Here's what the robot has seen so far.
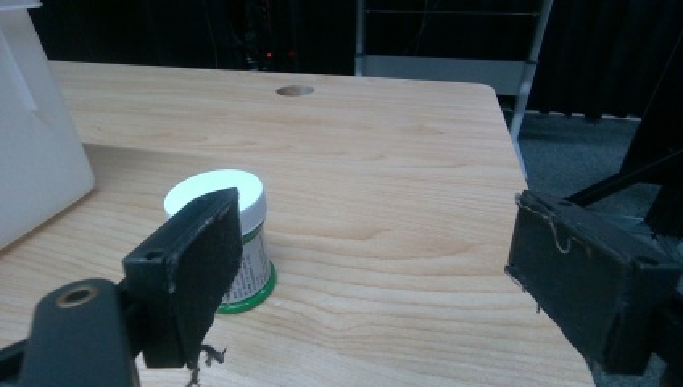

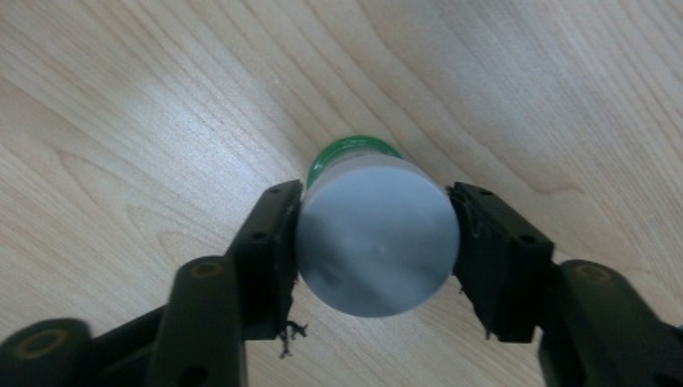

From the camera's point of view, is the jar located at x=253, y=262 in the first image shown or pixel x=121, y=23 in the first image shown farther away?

Pixel x=121, y=23 in the first image shown

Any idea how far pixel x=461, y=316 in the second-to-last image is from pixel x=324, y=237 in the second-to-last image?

8.3 cm

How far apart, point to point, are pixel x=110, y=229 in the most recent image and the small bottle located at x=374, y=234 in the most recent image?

11.0 cm

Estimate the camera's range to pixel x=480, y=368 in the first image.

13.4 cm

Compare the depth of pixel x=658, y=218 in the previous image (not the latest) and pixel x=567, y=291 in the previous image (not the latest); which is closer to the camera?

Pixel x=567, y=291 in the previous image (not the latest)

